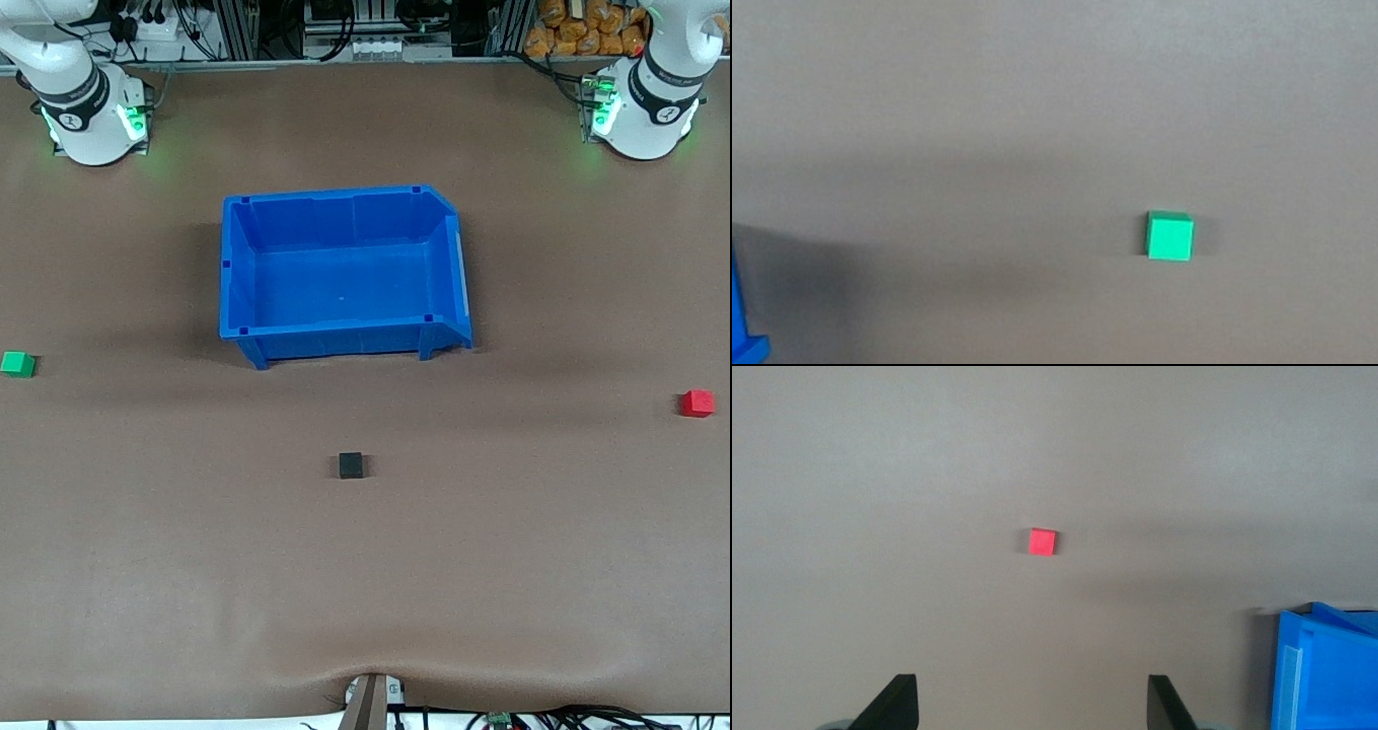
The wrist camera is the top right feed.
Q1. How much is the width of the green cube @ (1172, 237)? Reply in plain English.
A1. The green cube @ (1172, 237) measures 0.041 meters across.

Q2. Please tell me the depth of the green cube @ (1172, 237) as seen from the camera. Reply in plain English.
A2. From the lens, the green cube @ (1172, 237) is about 0.564 meters away.

